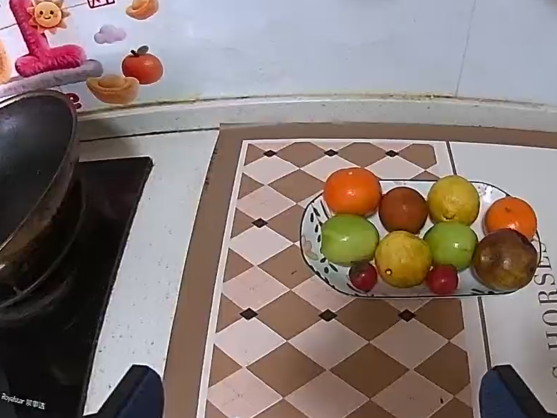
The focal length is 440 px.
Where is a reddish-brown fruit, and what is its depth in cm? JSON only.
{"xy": [403, 209], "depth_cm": 46.7}
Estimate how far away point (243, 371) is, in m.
0.427
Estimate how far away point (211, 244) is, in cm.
51.7
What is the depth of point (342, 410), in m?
0.402
